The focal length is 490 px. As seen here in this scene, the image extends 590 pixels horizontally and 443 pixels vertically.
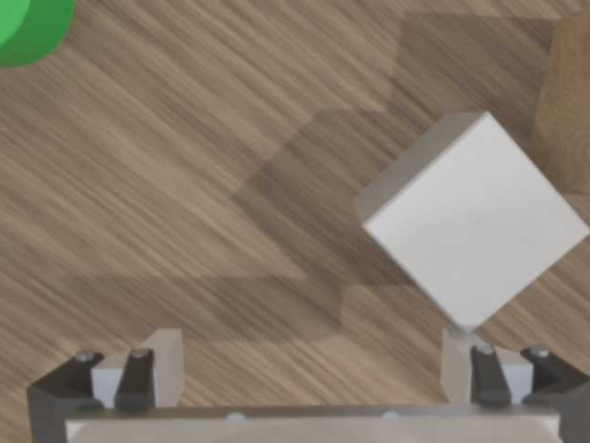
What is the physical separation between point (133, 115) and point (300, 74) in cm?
6.5

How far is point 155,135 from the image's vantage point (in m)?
0.188

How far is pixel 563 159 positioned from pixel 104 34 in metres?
0.165

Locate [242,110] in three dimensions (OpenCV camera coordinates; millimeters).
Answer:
(-19, -42, 185)

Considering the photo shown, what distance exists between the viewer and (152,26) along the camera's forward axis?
180 mm

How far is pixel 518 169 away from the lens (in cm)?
13.8

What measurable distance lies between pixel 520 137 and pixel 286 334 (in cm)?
12.0

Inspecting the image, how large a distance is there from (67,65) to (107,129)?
2.7 centimetres

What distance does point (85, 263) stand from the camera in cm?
20.0

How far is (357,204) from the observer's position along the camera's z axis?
0.175 m

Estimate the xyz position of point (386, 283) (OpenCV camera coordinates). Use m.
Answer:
(0.037, 0.025, 0.196)

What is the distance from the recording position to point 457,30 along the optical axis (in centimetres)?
17.5

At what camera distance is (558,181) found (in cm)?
15.6

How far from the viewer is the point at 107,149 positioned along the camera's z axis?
0.190 meters
